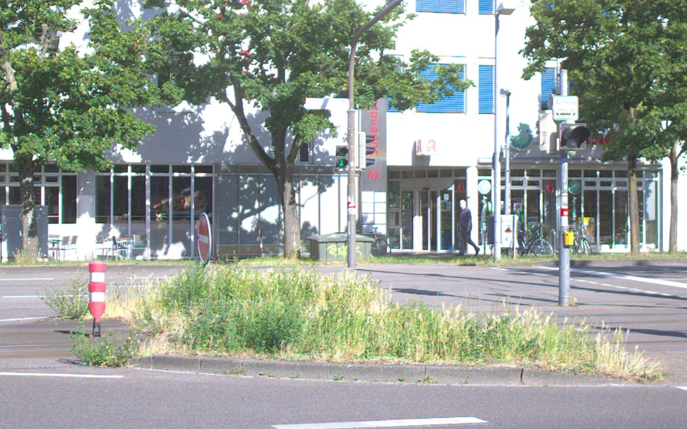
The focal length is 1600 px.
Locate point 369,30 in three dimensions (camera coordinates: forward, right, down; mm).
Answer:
(42035, 677, -4789)

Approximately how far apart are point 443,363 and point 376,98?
29.8 metres

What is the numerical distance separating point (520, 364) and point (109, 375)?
342 centimetres

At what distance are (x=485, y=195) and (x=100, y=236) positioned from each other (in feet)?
42.6

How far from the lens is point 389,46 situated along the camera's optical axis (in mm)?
42870

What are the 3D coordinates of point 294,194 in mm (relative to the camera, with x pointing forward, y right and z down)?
(45788, -1405, -554)

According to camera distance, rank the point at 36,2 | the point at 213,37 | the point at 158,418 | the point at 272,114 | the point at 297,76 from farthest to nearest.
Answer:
the point at 272,114 → the point at 297,76 → the point at 213,37 → the point at 36,2 → the point at 158,418

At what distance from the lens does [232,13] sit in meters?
50.3

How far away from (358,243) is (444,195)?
35.3 ft

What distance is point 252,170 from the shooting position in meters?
50.5

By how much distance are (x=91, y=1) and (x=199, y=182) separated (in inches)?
534

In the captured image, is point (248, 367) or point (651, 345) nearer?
point (248, 367)

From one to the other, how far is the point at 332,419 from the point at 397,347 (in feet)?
9.67

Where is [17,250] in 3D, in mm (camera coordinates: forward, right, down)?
(39300, -8005, 890)

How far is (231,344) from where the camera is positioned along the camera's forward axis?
13837 mm

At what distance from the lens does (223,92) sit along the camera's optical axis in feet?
144

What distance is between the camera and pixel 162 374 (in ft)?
44.1

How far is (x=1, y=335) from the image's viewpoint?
18.0 m

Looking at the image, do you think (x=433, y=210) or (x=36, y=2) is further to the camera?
(x=433, y=210)

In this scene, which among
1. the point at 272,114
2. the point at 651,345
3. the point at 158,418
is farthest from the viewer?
the point at 272,114

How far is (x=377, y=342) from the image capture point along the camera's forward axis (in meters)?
13.9

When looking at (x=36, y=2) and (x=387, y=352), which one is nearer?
(x=387, y=352)

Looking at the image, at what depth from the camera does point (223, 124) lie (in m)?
50.3
